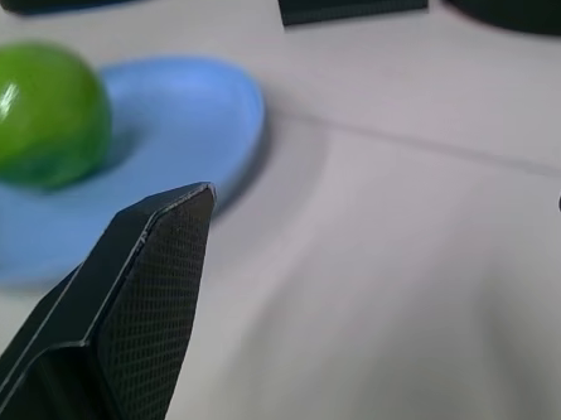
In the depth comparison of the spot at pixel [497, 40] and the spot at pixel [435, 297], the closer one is the spot at pixel [435, 297].
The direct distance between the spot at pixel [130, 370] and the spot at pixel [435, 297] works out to 137 mm.
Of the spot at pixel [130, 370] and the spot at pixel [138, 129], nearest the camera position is the spot at pixel [130, 370].
